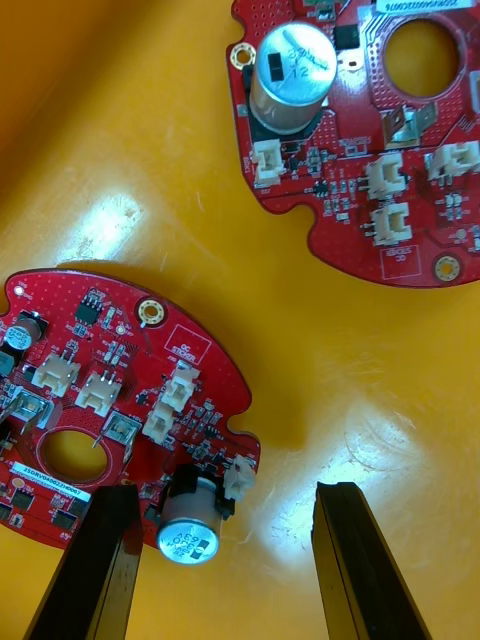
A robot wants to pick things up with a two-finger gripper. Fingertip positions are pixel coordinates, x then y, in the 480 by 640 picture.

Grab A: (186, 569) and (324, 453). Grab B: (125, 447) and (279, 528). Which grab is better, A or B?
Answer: B

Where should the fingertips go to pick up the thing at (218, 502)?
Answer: [[102, 452], [286, 541]]

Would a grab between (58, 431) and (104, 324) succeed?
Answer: Yes

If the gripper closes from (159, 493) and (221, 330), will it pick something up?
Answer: No

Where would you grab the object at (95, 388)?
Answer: [[63, 423], [98, 334]]

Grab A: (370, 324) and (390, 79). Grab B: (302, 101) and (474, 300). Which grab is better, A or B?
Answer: A

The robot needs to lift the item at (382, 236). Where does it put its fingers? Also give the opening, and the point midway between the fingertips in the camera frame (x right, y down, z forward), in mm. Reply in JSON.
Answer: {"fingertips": [[377, 88], [390, 316]], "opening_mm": 52, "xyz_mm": [35, -25, 90]}

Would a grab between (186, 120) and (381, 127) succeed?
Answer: Yes

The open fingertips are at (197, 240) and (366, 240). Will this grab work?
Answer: No

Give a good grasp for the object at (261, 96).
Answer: [[199, 121], [369, 127]]

